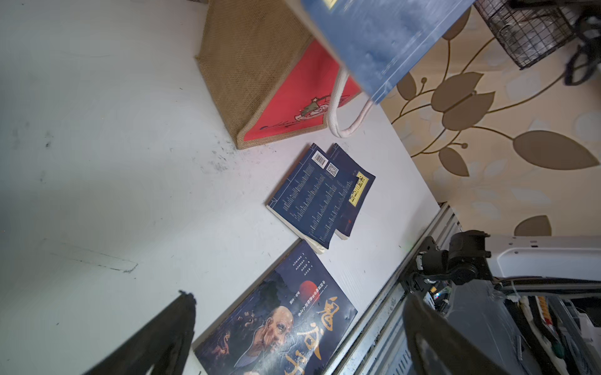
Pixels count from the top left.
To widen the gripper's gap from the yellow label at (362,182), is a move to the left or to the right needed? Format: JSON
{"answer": "left"}

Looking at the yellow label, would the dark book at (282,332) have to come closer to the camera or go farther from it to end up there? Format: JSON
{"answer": "farther"}

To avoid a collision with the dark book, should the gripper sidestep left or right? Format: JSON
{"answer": "right"}

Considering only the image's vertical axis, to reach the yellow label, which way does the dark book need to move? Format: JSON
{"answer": "up"}

